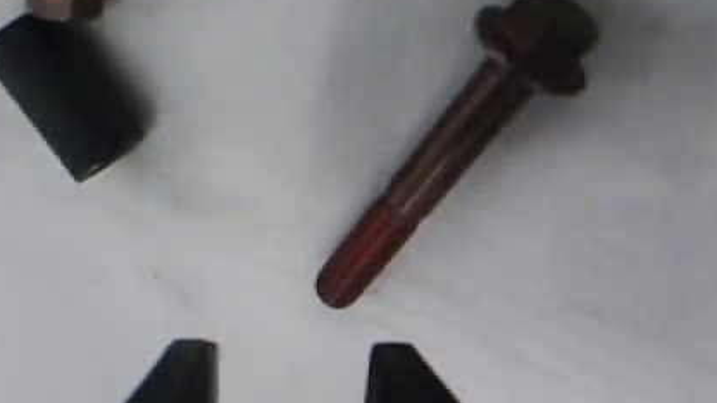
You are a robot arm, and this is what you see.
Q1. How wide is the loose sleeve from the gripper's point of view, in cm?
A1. 2.1 centimeters.

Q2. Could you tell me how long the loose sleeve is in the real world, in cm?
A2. 3.3 centimeters.

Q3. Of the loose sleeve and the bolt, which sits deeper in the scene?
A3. The loose sleeve.

